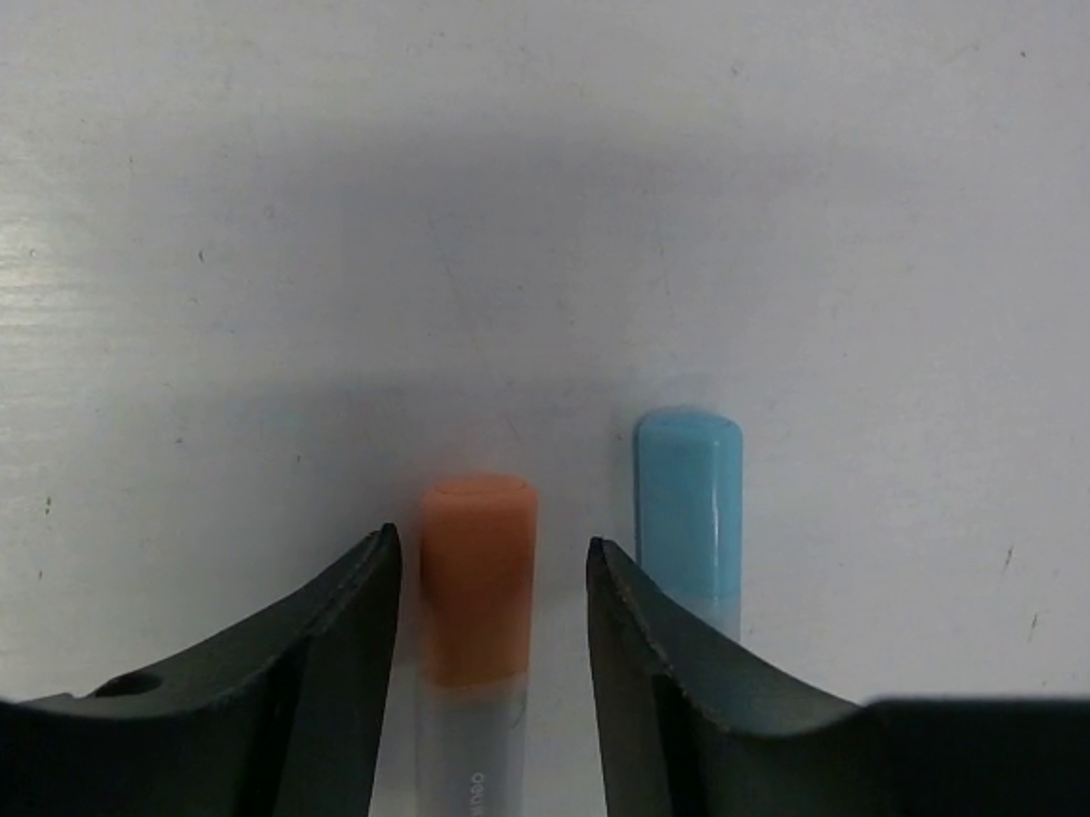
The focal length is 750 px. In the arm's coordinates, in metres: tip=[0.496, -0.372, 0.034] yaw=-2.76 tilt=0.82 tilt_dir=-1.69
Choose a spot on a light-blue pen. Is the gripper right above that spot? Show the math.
Light-blue pen: pixel (686, 449)
Where the gripper would land: (494, 551)
Error right in the picture: about 0.043 m
Error up in the picture: about 0.019 m
Picture right, in the arm's axes = (cos(yaw), sin(yaw)) = (cos(-2.76), sin(-2.76)) = (-0.928, -0.372)
Picture up, in the arm's axes = (-sin(yaw), cos(yaw)) = (0.372, -0.928)
Move = error right * picture right + error up * picture up = 0.043 * (-0.928, -0.372) + 0.019 * (0.372, -0.928) = (-0.033, -0.034) m
Target = tip + move = (0.496, -0.372) + (-0.033, -0.034) = (0.463, -0.406) m
Distance to move = sqrt((-0.033)^2 + (-0.034)^2) = 0.047 m
Lined up (within 0.02 m)? 0.047 >= 0.02, so no
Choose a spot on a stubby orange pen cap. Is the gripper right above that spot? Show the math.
Stubby orange pen cap: pixel (478, 516)
Where the gripper would land: (494, 551)
Error right in the picture: about -0.007 m
Error up in the picture: about 0.010 m
Picture right, in the arm's axes = (cos(yaw), sin(yaw)) = (cos(-2.76), sin(-2.76)) = (-0.928, -0.372)
Picture up, in the arm's axes = (-sin(yaw), cos(yaw)) = (0.372, -0.928)
Move = error right * picture right + error up * picture up = -0.007 * (-0.928, -0.372) + 0.010 * (0.372, -0.928) = (0.010, -0.007) m
Target = tip + move = (0.496, -0.372) + (0.010, -0.007) = (0.506, -0.379) m
Distance to move = sqrt(0.010^2 + (-0.007)^2) = 0.012 m
Lined up (within 0.02 m)? 0.012 < 0.02, so yes
